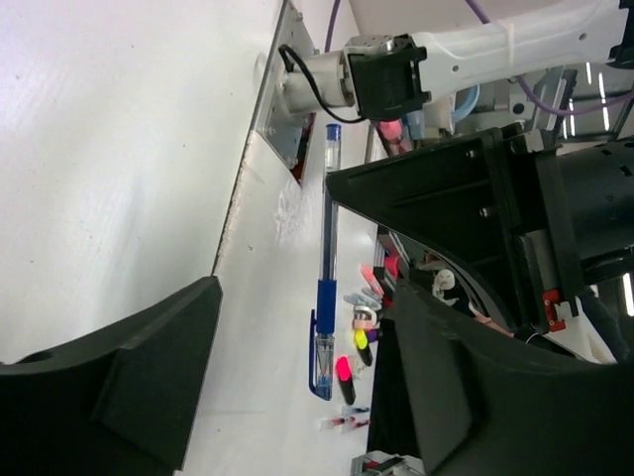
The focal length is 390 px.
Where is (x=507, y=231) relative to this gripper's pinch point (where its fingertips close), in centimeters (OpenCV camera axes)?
(9.5, -2.2, 3.4)

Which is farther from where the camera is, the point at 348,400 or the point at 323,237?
the point at 348,400

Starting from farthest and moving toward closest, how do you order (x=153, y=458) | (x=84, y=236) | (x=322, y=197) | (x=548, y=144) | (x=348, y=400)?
(x=348, y=400) > (x=322, y=197) > (x=84, y=236) > (x=548, y=144) > (x=153, y=458)

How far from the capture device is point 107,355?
0.248ft

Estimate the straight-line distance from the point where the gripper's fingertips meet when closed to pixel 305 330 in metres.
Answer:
0.41

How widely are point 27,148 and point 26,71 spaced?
0.139 feet

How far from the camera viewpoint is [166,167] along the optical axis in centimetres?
31.2

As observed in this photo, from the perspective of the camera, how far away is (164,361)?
0.329 ft

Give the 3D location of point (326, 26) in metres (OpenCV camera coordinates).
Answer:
(0.009, -0.336, 0.611)

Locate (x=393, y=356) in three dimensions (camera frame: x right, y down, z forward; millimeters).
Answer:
(192, 309, 1018)

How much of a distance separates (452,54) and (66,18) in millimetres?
331

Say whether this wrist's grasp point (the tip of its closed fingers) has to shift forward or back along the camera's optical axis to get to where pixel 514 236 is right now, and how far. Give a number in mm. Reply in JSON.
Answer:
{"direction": "forward", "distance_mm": 31}

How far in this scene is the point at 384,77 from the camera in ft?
1.33

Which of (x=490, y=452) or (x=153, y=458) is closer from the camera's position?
(x=490, y=452)

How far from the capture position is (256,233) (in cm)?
42.7

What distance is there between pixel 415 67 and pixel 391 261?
2.042 feet

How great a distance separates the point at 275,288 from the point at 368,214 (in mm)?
289

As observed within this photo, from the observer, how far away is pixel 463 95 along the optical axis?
109.9 centimetres

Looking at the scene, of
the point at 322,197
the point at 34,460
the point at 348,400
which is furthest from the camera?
the point at 348,400

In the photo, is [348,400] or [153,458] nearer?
[153,458]

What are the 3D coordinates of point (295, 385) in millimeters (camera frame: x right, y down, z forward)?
(-33, 196, 517)

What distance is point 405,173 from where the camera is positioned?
19.2 cm

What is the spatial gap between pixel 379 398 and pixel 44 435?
3.231ft

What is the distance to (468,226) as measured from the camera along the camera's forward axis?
191mm

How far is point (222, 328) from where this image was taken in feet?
1.22

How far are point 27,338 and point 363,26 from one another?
76.0cm

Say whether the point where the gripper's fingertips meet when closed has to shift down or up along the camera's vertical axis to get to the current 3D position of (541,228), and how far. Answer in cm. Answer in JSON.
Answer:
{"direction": "up", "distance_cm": 2.3}
